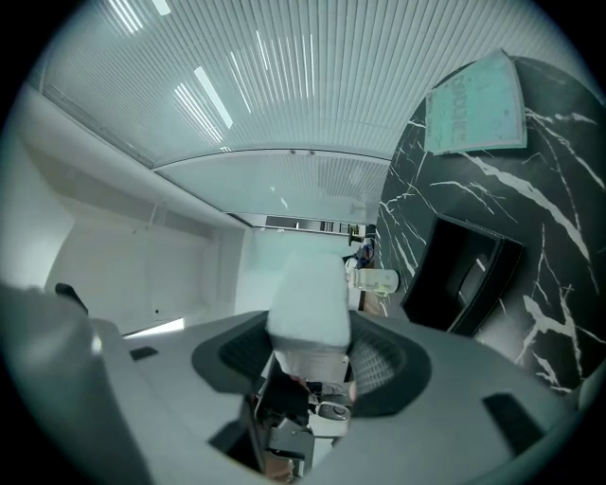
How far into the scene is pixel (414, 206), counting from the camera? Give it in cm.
38
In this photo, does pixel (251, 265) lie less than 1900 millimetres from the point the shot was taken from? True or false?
false
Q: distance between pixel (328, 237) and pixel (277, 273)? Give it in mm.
1208
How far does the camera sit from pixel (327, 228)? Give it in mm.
3006
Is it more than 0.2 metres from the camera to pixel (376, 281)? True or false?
true
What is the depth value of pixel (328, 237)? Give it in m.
2.76
